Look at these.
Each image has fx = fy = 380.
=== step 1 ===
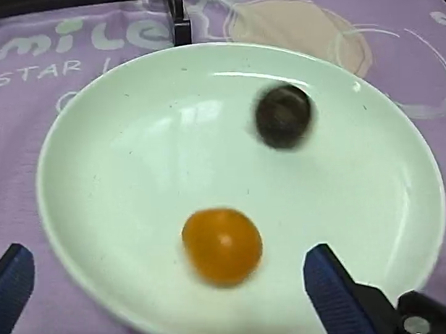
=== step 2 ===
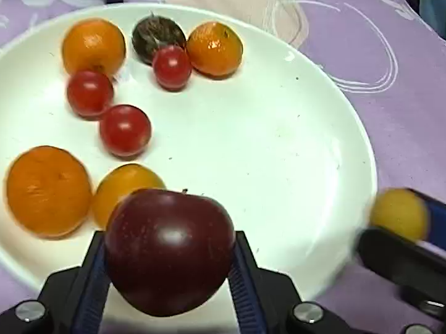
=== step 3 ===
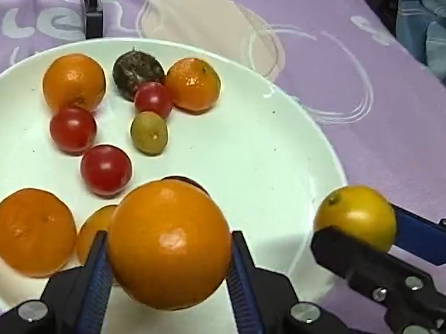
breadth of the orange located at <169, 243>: 3 cm
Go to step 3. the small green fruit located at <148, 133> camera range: 24 cm
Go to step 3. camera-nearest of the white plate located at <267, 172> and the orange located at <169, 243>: the orange
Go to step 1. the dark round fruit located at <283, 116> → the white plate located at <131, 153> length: 10 cm
